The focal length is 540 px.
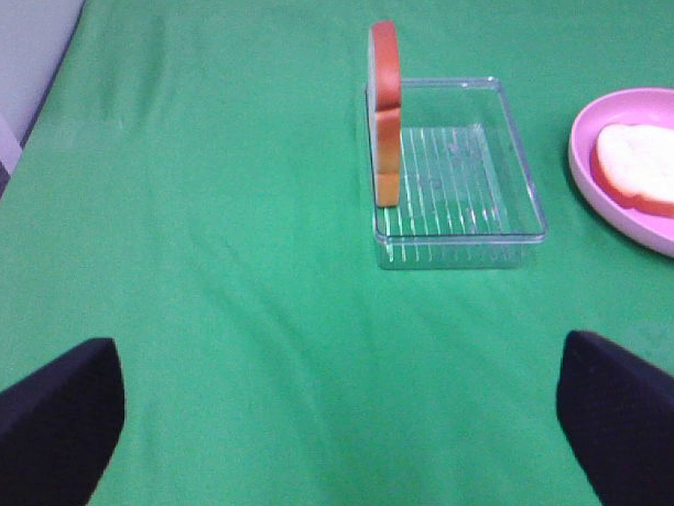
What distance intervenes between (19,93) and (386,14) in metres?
0.420

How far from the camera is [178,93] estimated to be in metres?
0.572

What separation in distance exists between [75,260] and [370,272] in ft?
0.791

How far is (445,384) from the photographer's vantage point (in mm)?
393

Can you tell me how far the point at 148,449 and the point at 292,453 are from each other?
0.309 ft

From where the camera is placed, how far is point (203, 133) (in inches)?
21.17

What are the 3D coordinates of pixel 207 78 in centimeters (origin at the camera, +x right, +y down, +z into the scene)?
(-14.0, -18.9, 58.6)

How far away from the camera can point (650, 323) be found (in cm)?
42.6

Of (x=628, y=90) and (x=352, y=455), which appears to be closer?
(x=352, y=455)

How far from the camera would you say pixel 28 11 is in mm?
549

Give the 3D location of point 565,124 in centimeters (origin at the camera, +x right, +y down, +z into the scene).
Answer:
(23.5, -13.3, 55.7)

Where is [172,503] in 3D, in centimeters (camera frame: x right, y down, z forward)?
(-10.2, 15.4, 34.7)

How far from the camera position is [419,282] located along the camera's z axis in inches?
17.42

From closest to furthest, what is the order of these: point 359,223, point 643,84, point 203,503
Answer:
point 203,503 < point 359,223 < point 643,84

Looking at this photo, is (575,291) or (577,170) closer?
(575,291)

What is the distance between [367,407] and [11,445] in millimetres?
315

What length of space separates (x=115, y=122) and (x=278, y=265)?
0.241 m

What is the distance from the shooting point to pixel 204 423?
375mm

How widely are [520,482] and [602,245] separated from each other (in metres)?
0.219

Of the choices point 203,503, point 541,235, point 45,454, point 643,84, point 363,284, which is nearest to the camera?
point 45,454

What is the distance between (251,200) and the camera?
0.490m

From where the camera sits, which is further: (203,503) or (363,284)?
(363,284)

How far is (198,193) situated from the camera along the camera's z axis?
493 millimetres
